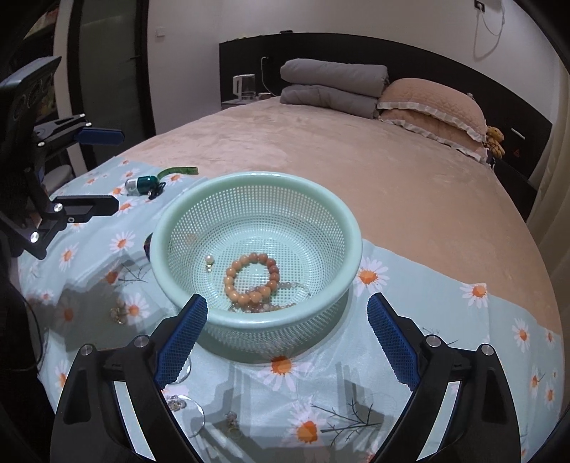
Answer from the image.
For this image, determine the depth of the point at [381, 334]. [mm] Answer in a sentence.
The camera is 93mm from the point at [381, 334].
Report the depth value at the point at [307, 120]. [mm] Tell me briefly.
Estimated at 794mm.
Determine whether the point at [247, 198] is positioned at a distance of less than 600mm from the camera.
Yes
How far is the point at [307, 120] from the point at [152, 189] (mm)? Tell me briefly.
~662mm
